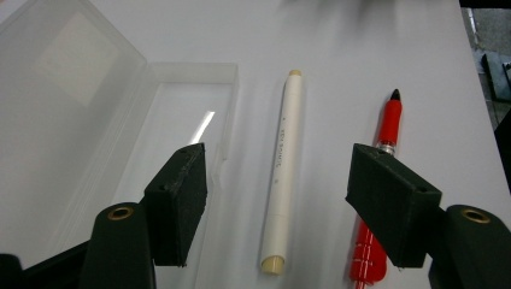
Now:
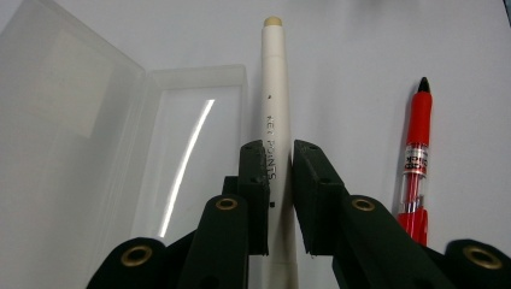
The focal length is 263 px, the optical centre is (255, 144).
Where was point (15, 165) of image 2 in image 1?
[15, 116]
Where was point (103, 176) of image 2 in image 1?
[93, 146]
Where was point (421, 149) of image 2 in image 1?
[389, 146]
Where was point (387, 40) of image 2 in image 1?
[366, 57]
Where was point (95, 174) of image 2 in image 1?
[87, 142]
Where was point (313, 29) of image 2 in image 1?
[303, 44]
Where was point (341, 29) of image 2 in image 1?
[327, 45]
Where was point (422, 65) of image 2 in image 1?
[395, 80]
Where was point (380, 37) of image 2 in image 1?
[360, 55]
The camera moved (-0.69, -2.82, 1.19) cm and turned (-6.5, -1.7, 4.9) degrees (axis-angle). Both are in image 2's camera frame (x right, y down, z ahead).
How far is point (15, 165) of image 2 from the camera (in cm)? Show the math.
Match in image 1: (15, 116)
Lens distortion: small
Without the rotation = (15, 116) rotated by (6.5, 1.7, -4.9) degrees = (23, 107)
Parallax in y = 107 − 165 = -58 px
Pixels from centre = 107 − 144 = -37 px
Depth = (focal length × move down − pixels from centre × move ahead) ÷ parallax = (263 × (-2.82) − (-37) × 1.19) ÷ (-58) = (-741.66 − (-44.03)) ÷ (-58) = -697.63 ÷ (-58) = 12.0 cm
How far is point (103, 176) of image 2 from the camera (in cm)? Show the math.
Match in image 1: (93, 146)
Lens distortion: small
Without the rotation = (93, 146) rotated by (6.5, 1.7, -4.9) degrees = (103, 130)
Parallax in y = 130 − 176 = -46 px
Pixels from centre = 130 − 144 = -14 px
Depth = (focal length × move down − pixels from centre × move ahead) ÷ parallax = (263 × (-2.82) − (-14) × 1.19) ÷ (-46) = (-741.66 − (-16.66)) ÷ (-46) = -725 ÷ (-46) = 15.8 cm
